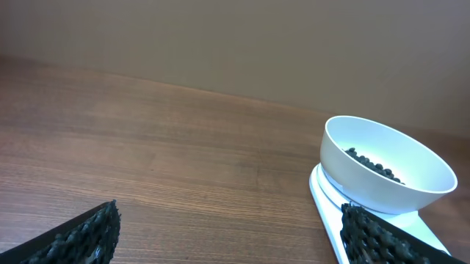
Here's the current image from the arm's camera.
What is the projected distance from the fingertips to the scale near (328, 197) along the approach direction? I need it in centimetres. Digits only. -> 18.3
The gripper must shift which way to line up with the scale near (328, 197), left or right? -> right
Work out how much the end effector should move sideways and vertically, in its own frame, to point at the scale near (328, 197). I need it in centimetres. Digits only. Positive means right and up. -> (12.7, -15.1)
